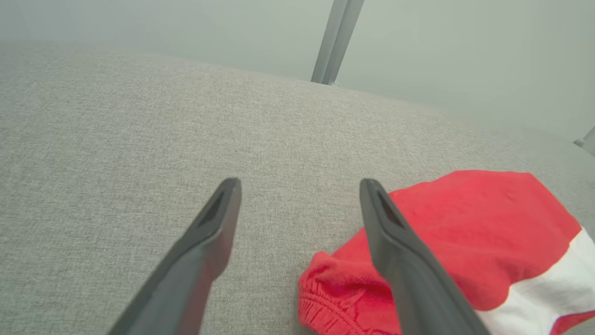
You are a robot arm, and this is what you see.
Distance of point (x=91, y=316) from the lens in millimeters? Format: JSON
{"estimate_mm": 153}
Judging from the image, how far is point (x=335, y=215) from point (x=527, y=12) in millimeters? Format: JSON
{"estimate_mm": 852}
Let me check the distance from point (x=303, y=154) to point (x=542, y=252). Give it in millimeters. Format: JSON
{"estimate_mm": 195}
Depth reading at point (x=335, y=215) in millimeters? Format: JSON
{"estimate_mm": 245}
